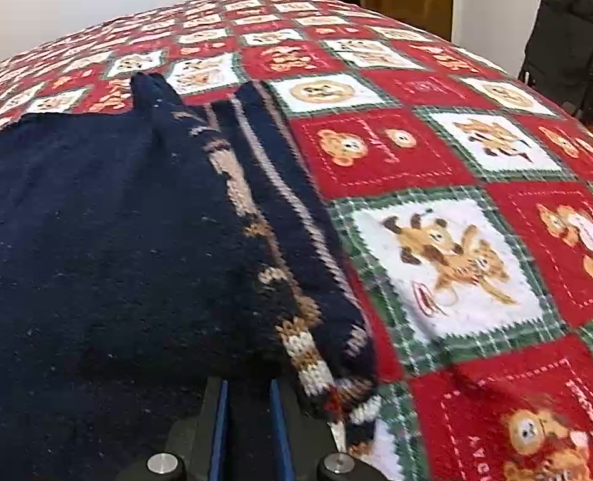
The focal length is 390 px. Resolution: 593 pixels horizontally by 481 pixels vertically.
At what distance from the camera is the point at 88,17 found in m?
1.706

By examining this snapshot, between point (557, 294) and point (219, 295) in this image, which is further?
point (557, 294)

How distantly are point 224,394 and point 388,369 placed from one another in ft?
0.219

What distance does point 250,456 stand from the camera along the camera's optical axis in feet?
0.315

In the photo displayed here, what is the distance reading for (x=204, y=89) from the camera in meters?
0.345

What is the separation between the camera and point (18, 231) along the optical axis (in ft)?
0.513

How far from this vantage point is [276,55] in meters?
0.413

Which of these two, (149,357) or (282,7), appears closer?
(149,357)

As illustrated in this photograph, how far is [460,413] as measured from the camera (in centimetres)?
12.3

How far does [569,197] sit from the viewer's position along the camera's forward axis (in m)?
0.203

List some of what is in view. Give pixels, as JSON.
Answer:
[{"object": "black folded chair", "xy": [578, 35]}]

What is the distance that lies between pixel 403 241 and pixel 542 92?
2.099 m

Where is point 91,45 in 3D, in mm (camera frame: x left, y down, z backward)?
(447, -470, -714)

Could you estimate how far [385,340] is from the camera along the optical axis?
5.71 inches

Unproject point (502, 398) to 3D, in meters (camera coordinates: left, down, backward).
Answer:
(-0.080, 0.056, -0.122)

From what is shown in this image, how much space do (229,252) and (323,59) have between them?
1.093 feet

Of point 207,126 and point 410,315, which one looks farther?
point 207,126

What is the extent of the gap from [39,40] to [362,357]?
245.1 cm
